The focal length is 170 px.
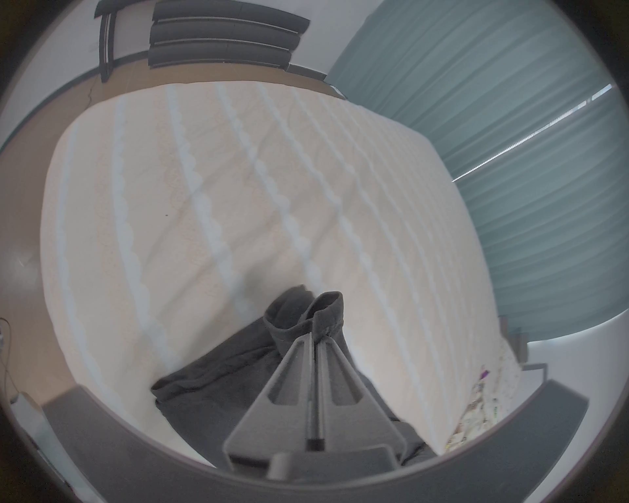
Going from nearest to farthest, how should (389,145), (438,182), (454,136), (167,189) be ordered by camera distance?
(167,189)
(389,145)
(438,182)
(454,136)

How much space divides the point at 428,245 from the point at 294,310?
0.335 meters

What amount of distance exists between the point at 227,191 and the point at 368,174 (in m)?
0.252

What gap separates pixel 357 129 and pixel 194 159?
36.2cm

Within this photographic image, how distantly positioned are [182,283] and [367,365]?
21.8 centimetres

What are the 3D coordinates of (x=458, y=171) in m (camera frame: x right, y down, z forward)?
(1.119, -0.622, 0.996)

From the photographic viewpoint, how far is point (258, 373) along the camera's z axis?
12.6 centimetres

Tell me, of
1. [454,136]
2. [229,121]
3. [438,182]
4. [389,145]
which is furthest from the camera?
[454,136]

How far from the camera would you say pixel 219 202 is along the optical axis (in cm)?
15.0

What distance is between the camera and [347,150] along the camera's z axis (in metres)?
0.292

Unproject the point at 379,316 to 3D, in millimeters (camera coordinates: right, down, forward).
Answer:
(87, 87, 211)

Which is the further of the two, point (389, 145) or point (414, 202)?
point (389, 145)

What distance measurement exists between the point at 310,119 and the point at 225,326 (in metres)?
0.349

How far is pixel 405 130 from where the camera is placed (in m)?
0.602

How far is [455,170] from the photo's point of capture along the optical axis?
1011 mm

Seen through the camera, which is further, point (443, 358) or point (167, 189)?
point (443, 358)

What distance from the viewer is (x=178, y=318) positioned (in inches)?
4.23

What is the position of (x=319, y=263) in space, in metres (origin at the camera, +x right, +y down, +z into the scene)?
(0.005, 0.013, 0.187)

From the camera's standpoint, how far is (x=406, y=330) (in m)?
0.234

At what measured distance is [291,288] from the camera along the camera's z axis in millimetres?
164

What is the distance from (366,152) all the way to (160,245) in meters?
0.385

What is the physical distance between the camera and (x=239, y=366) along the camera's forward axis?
0.122 metres

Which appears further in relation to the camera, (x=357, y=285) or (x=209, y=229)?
(x=357, y=285)
